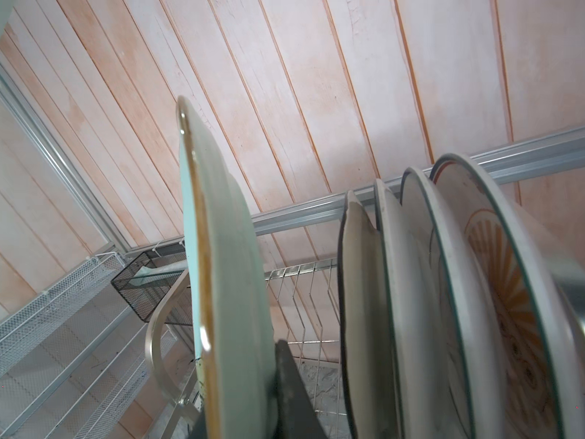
How far away does the point at column 162, row 119 sit from the point where this was shot in cm? Digits only.
Answer: 45.2
So how far away from us is the point at column 469, row 288 in this picture in cm? Digits only.
Answer: 11.0
Of the two, the point at column 287, row 66 and the point at column 467, row 172, which one is farther back?
Answer: point at column 287, row 66
Find the distance between the point at column 502, row 221 and the camera. In cm, please. Digits only.
Answer: 11.7
So how far away from us is the point at column 19, row 331 in this picture in cm? Digits only.
Answer: 42.0
Quick check: how far is the point at column 406, row 376 from the point at column 502, row 221 in cm? Digits only.
Answer: 7.2
What's the camera depth reading for the point at column 406, row 376 in cm? Digits only.
Answer: 11.0
How far is it from the point at column 287, row 66 over to the point at column 467, row 172 in cm? Digits only.
Answer: 28.9
